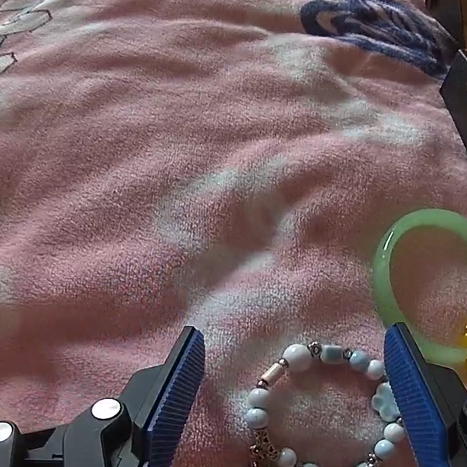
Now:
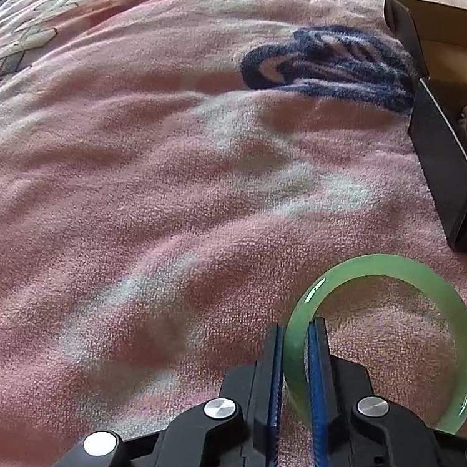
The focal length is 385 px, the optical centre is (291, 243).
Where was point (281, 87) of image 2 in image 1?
[337, 37]
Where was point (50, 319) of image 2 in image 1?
[140, 201]
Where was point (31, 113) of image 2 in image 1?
[92, 23]
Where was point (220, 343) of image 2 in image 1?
[310, 229]
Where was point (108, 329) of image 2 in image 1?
[208, 213]
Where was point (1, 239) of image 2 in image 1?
[75, 128]
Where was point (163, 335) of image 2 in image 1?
[259, 221]
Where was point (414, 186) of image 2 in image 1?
[449, 133]
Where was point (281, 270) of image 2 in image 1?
[358, 180]
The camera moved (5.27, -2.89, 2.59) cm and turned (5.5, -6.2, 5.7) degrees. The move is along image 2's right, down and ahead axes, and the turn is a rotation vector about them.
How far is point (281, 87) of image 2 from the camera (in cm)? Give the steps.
Same point in image 1: (337, 37)
Lens distortion: too large to triangulate
Estimated depth ≈ 23.3 cm
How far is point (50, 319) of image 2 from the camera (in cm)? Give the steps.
Same point in image 1: (140, 201)
Lens distortion: too large to triangulate
Estimated depth ≈ 13.6 cm
